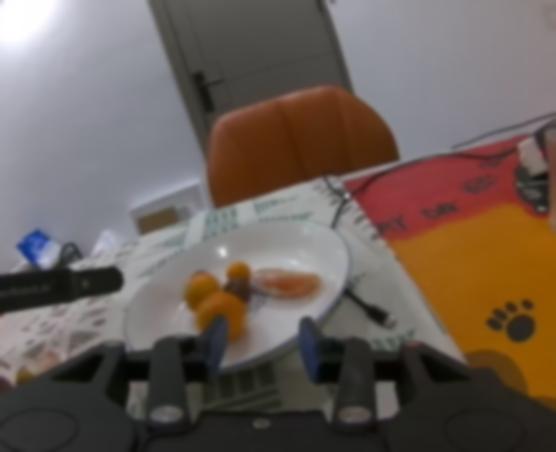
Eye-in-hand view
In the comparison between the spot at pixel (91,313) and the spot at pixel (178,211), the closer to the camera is the spot at pixel (91,313).
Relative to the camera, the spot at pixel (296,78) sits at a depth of 1.59 meters.
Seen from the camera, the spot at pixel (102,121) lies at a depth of 1.53 meters.
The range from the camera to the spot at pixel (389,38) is 1.04 meters.
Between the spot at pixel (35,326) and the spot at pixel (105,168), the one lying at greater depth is the spot at pixel (105,168).
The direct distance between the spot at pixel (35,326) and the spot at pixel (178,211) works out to 1.42 meters.
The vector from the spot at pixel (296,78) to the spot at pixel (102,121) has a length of 1.09 meters.
